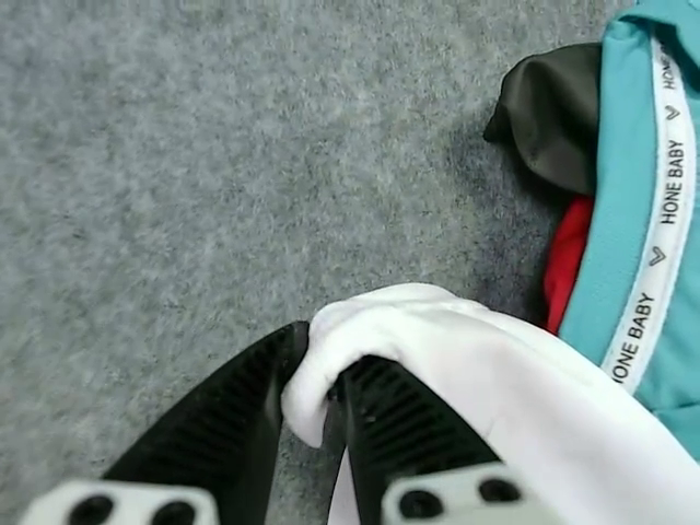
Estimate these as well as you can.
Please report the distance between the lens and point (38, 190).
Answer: around 0.160m
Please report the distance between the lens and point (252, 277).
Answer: around 0.173m
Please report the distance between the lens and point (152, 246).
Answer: around 0.167m
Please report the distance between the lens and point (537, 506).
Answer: around 0.073m
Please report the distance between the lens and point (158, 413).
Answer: around 0.165m
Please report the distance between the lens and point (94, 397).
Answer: around 0.162m
